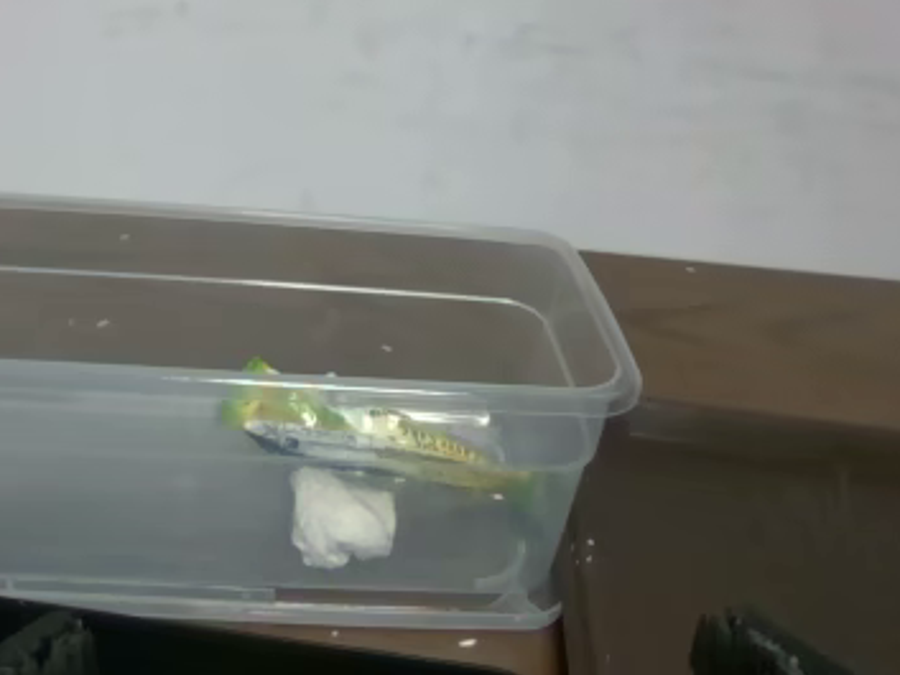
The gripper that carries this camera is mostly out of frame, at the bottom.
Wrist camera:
The distance separating the snack wrapper at (383, 434) from the fingertips is 17 centimeters.
